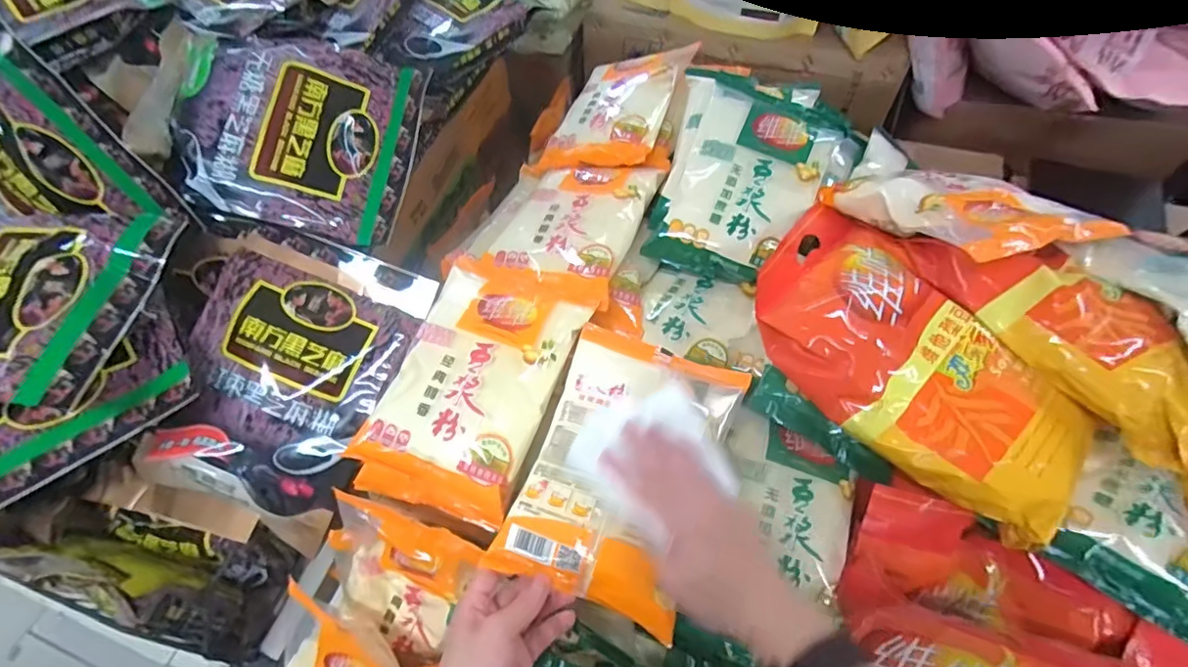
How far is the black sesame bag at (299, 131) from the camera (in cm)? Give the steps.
Opposite edges: (175, 102), (414, 162)
True size ≈ 28.0 cm
Apparent size = √((414 - 175)² + (162 - 102)²) = 246 px
Focal length ≈ 550 px
Depth = focal length × true size / apparent size = 550 × 28.0 / 246 = 62.6 cm
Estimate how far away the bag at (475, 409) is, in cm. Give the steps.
Opposite edges: (530, 269), (421, 506)
True size ≈ 25.5 cm
Apparent size = √((530 - 421)² + (506 - 269)²) = 261 px
Depth = focal length × true size / apparent size = 550 × 25.5 / 261 = 53.7 cm
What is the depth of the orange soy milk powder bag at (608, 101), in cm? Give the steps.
Opposite edges: (534, 171), (699, 43)
True size ≈ 27.4 cm
Apparent size = √((699 - 534)² + (171 - 43)²) = 209 px
Depth = focal length × true size / apparent size = 550 × 27.4 / 209 = 72.1 cm
